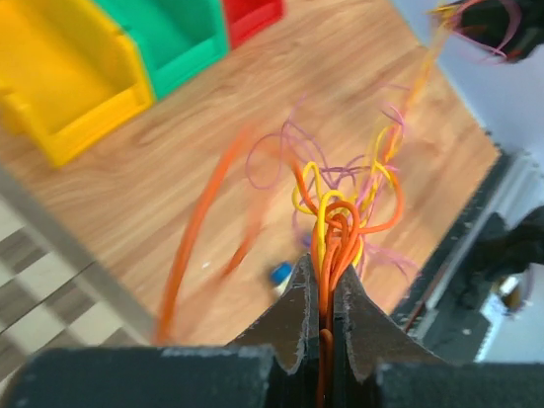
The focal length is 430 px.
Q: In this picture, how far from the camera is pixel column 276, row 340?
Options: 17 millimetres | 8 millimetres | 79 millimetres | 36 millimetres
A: 79 millimetres
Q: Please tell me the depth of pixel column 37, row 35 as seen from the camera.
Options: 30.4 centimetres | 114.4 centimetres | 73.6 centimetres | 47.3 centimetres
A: 47.3 centimetres
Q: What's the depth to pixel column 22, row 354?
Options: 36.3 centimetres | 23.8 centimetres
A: 36.3 centimetres
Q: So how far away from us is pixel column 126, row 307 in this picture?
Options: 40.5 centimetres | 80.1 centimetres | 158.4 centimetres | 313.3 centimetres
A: 40.5 centimetres
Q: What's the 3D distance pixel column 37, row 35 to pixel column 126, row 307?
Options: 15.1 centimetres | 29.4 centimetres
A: 29.4 centimetres
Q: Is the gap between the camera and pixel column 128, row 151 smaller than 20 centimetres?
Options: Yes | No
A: No
